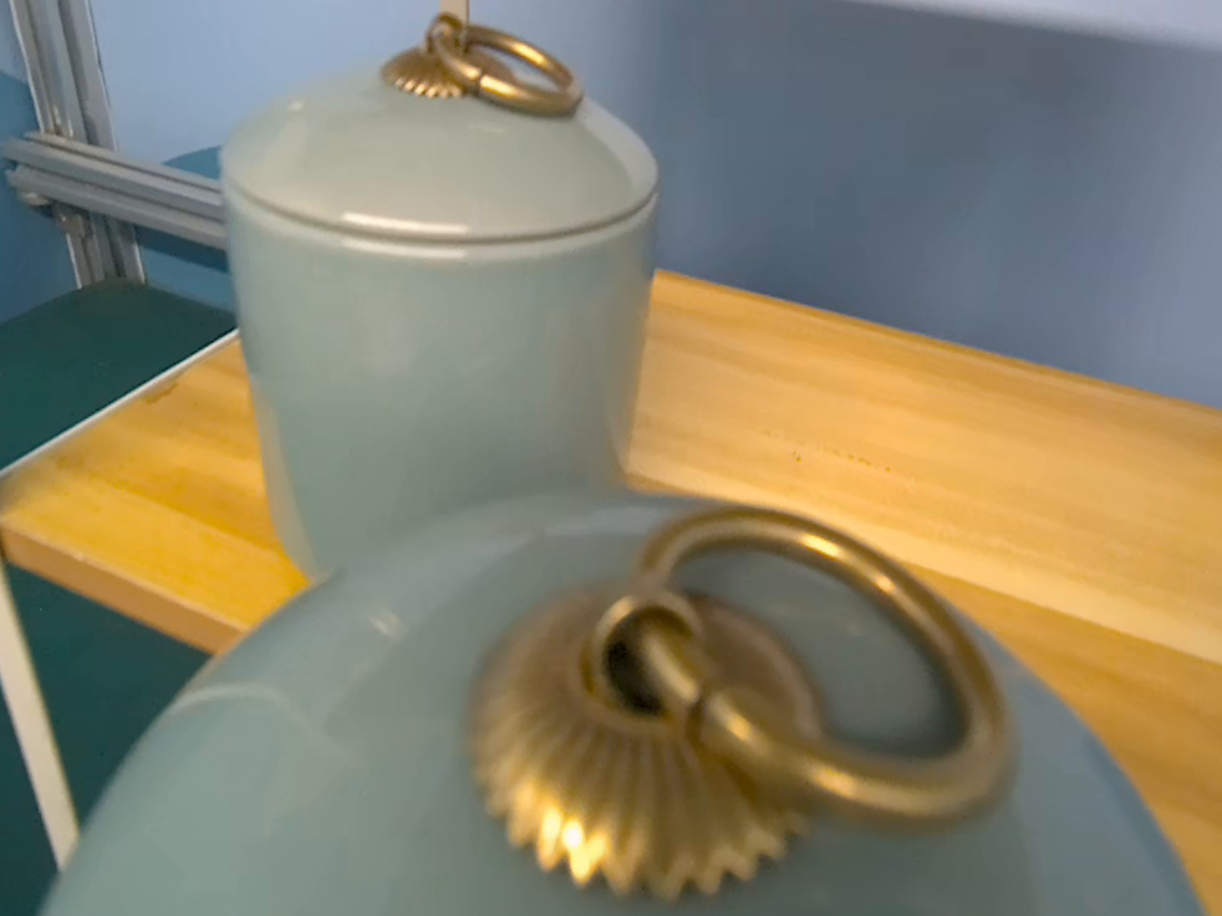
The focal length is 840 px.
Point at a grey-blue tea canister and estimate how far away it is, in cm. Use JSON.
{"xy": [433, 194], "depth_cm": 13.3}
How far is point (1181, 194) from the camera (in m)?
0.377
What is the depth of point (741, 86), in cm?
43.4
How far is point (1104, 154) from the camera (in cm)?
38.3
